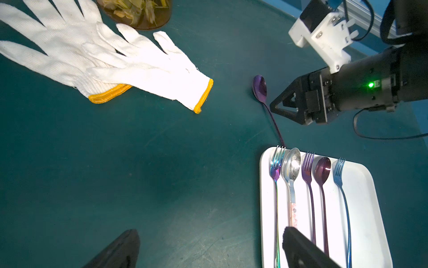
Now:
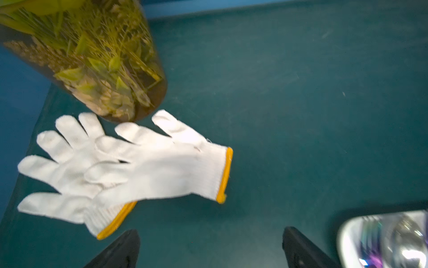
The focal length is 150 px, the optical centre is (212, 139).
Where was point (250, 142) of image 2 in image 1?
[225, 85]
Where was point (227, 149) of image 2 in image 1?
[209, 79]
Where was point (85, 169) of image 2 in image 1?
[77, 44]
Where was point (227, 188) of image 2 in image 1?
[203, 106]
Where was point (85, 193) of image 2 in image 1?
[76, 63]
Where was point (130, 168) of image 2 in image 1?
[127, 60]
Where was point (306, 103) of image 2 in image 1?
[266, 78]
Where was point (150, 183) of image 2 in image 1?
[144, 77]
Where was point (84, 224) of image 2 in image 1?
[73, 86]
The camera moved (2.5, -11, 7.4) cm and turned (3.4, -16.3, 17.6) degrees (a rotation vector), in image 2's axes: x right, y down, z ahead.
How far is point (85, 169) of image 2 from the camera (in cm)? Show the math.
Same point in image 1: (77, 44)
Lens distortion: small, but non-square pixels can throw off triangulation
Depth ≈ 23.2 cm
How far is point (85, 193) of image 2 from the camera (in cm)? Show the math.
Same point in image 1: (76, 63)
Lens distortion: small, but non-square pixels can throw off triangulation
Depth ≈ 21.6 cm
